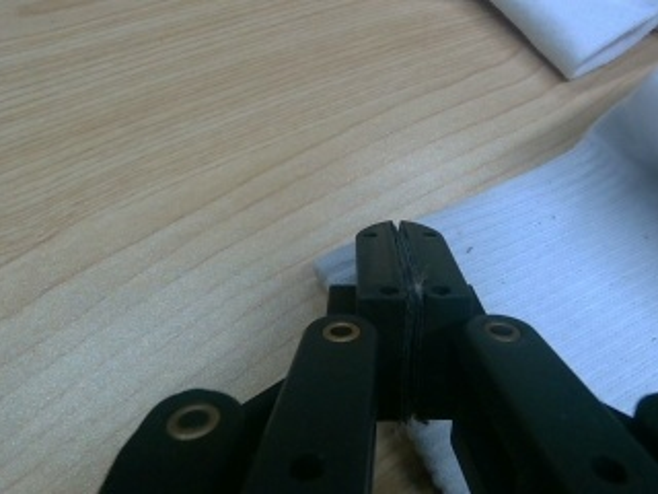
(1) What's the difference between how far the point at (350, 101) is and how far the point at (278, 295) is from the camera? Answer in millimeters.
Solution: With the point at (278, 295) set to zero depth, the point at (350, 101) sits at 31 millimetres.
(2) which one closer to camera, the point at (482, 73) or the point at (465, 213)?
Solution: Depth-wise, of the point at (482, 73) and the point at (465, 213), the nearer is the point at (465, 213).
(3) Find the distance between the point at (198, 136) and the camera. Answer in millimeters.
Solution: Seen from the camera, the point at (198, 136) lies at a depth of 137 millimetres.
(4) Is the point at (510, 338) farther from the camera than the point at (270, 192), or is it the other way around?
Solution: Measured from the camera, the farther of the point at (510, 338) and the point at (270, 192) is the point at (270, 192).
